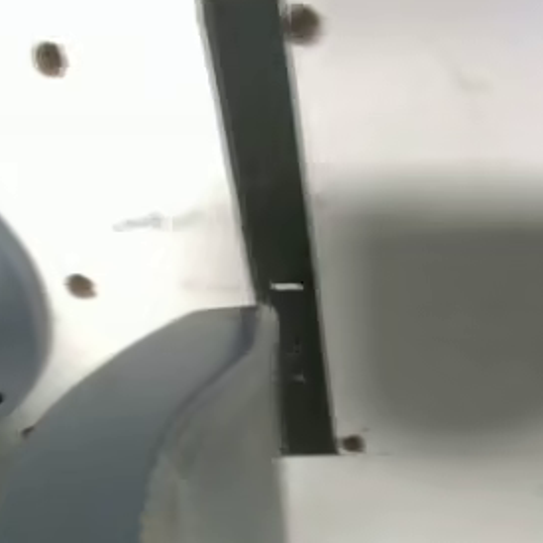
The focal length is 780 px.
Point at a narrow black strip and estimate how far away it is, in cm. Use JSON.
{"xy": [242, 16], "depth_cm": 18.3}
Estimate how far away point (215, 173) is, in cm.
20.8
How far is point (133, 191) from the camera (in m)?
0.21
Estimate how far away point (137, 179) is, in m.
0.21
